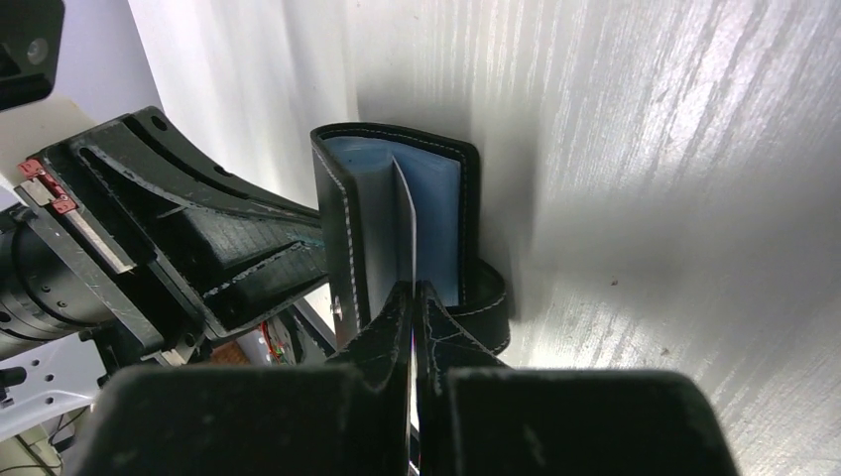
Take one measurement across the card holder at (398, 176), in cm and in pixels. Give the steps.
Real size ~ 5.3 cm
Edge pixels: (326, 250), (477, 230)
Apparent size = sqrt((477 - 326)**2 + (250 - 230)**2) = 152 px
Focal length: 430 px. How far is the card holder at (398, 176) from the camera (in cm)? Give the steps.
Depth = focal length * real size / apparent size = 430 * 5.3 / 152 = 15.0 cm
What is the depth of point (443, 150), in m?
0.14
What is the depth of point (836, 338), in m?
0.08
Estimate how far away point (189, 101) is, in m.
0.43
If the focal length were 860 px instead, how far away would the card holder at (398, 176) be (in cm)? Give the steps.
Depth = focal length * real size / apparent size = 860 * 5.3 / 152 = 30.0 cm
